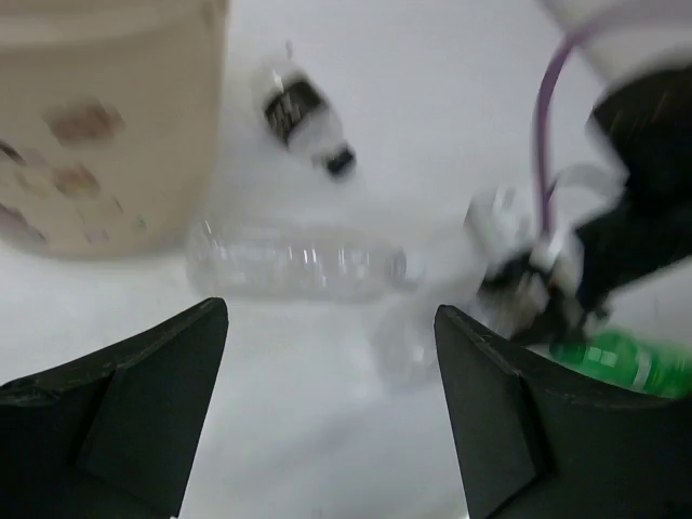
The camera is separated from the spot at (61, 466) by 0.065m.
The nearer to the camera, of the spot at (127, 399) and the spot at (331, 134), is the spot at (127, 399).
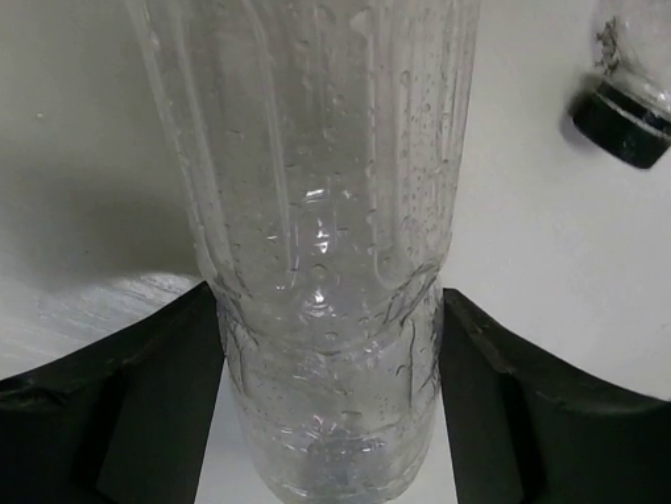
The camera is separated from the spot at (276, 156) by 0.099m.
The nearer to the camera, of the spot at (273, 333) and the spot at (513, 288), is the spot at (273, 333).
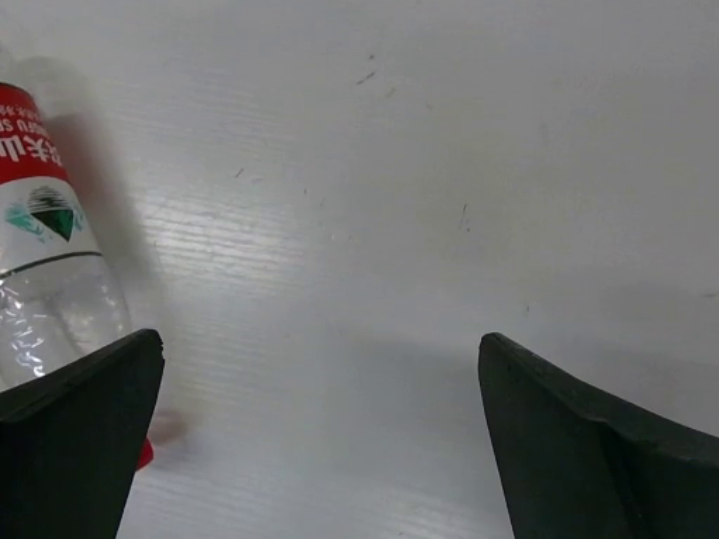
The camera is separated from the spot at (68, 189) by 0.260m.
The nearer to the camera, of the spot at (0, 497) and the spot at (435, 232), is the spot at (0, 497).
